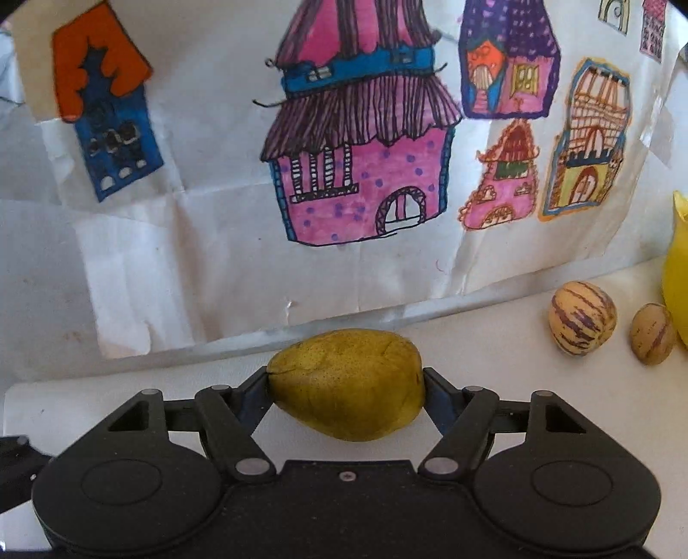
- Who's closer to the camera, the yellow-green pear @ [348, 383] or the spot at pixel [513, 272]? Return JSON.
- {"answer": "yellow-green pear @ [348, 383]"}
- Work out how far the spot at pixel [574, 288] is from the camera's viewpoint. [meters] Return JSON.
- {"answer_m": 0.176}
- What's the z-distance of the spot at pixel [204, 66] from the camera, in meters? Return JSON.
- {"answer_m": 0.080}
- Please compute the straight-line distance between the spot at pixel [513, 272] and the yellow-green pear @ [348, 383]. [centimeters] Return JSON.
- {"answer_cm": 13.5}
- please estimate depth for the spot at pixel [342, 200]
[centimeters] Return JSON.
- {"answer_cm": 13.0}
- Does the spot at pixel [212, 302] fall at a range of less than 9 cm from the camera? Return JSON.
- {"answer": false}
